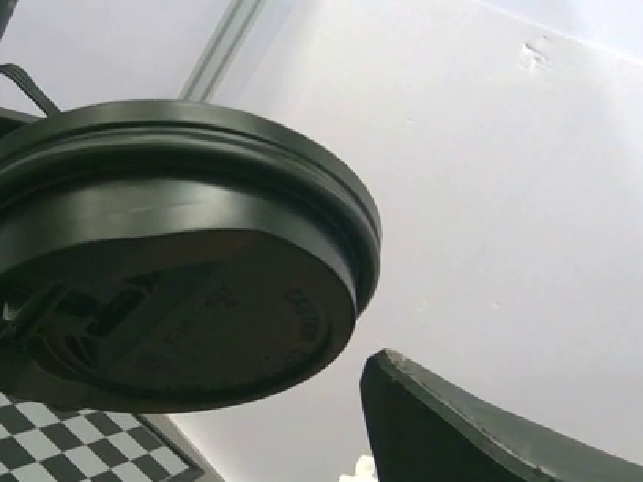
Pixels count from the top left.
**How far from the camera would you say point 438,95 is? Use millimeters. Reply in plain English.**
The camera's distance to point 438,95 comes out to 773mm.

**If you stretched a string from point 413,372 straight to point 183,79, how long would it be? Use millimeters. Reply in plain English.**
Point 413,372 and point 183,79 sit about 831mm from each other.

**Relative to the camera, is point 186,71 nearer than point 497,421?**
no

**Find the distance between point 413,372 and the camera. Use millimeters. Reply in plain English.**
Looking through the camera, point 413,372 is about 130mm away.

